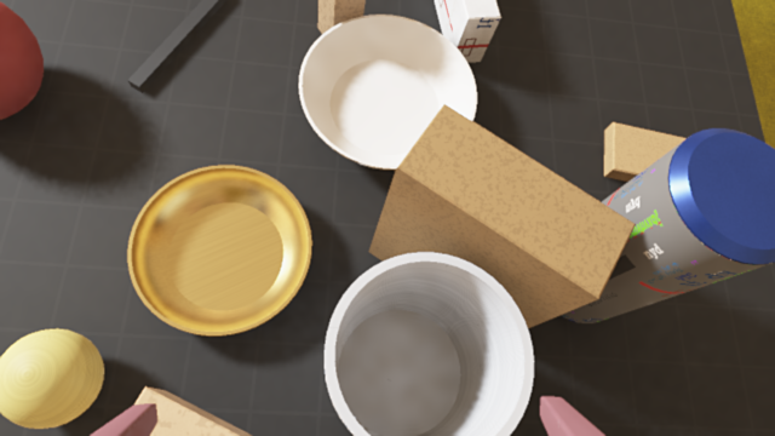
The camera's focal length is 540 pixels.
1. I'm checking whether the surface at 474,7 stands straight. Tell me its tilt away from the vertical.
~90°
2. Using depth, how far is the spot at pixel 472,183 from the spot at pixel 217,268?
~15.6 cm
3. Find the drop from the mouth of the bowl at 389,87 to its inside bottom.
~2.0 cm
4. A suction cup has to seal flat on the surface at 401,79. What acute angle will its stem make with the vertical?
~0°
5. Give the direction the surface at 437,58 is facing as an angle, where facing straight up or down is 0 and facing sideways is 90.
~47°
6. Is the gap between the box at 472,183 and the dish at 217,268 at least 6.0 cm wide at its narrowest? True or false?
false
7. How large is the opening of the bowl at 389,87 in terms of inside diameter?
~10.1 cm
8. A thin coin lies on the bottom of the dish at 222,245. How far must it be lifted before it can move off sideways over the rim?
~1.7 cm
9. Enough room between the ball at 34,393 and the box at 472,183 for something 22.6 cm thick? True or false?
false
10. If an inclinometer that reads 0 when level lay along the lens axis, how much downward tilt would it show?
~68°
